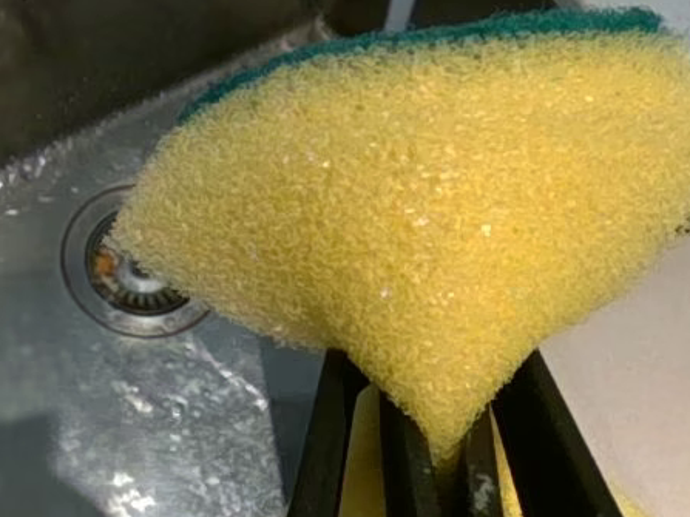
Operator: Range to the surface at (229, 489)?
Robot: The surface at (229, 489) sits about 639 mm away.
Operator: Range to the surface at (138, 318)?
Robot: The surface at (138, 318) sits about 663 mm away.
Operator: Range to the surface at (68, 511)?
Robot: The surface at (68, 511) sits about 601 mm away.
Operator: Range to the surface at (101, 355)?
Robot: The surface at (101, 355) sits about 646 mm away.
Operator: Range to the surface at (212, 417)?
Robot: The surface at (212, 417) sits about 655 mm away.
